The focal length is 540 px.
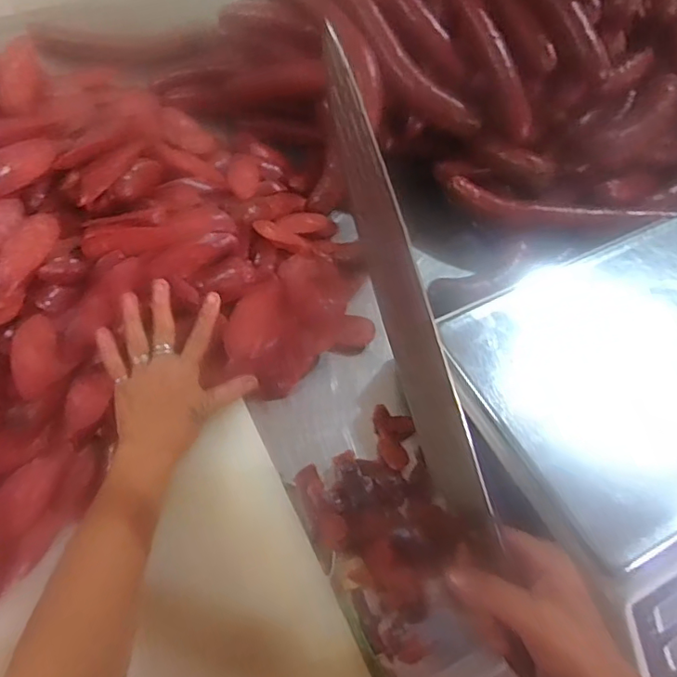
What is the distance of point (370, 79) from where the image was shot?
0.609 m

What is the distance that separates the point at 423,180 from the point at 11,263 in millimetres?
490

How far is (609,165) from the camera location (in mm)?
646

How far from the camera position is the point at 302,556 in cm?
46.1

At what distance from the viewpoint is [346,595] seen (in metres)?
0.474

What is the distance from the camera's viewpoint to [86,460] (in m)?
0.467

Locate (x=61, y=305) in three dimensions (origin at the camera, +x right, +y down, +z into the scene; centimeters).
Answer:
(-24.6, -2.9, 45.2)

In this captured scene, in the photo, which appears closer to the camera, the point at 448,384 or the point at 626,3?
the point at 448,384

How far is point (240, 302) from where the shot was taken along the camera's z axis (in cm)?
50.7

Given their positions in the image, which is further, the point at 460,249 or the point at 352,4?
the point at 460,249

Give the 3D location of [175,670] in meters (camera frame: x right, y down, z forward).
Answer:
(-0.125, 0.249, 0.408)

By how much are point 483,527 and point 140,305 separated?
33.5cm

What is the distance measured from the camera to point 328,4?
646mm

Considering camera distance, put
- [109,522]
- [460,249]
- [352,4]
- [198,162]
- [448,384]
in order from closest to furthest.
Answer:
[448,384] < [109,522] < [198,162] < [352,4] < [460,249]

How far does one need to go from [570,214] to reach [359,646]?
1.620 ft

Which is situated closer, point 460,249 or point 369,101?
point 369,101

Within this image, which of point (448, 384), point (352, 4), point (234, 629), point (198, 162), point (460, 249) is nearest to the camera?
point (448, 384)

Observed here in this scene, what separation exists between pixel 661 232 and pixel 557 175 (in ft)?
0.505

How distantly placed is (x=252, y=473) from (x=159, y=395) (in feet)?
0.357

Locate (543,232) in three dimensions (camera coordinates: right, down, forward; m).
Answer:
(0.231, -0.123, 0.638)

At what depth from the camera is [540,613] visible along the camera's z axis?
33.3cm

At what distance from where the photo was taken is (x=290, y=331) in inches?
20.95

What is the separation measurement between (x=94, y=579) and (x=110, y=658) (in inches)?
1.88
